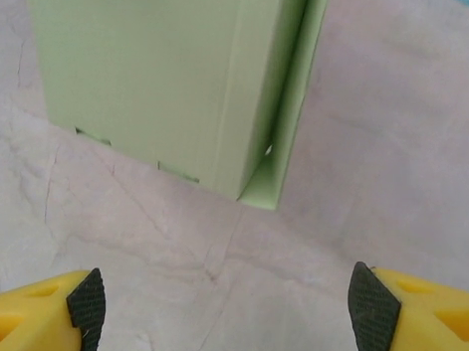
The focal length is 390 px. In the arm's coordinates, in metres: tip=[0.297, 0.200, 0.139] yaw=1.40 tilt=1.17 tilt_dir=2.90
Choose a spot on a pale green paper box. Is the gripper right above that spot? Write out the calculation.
Pale green paper box: pixel (177, 12)
Where the gripper would land: below the image
Gap right in the image ≈ -0.019 m
Gap up in the image ≈ 0.078 m
Image right, in the arm's axes = (cos(yaw), sin(yaw)) = (cos(1.40), sin(1.40)) = (0.170, 0.985)
Image up, in the arm's axes = (-sin(yaw), cos(yaw)) = (-0.985, 0.170)
Move = gap right × image right + gap up × image up = -0.019 × (0.170, 0.985) + 0.078 × (-0.985, 0.170) = (-0.080, -0.005) m
Goal = tip + move = (0.297, 0.200) + (-0.080, -0.005) = (0.217, 0.195) m
Length of the move = √((-0.080)² + (-0.005)²) = 0.080 m
Lined up (within 0.02 m)? 0.080 ≥ 0.02, so no
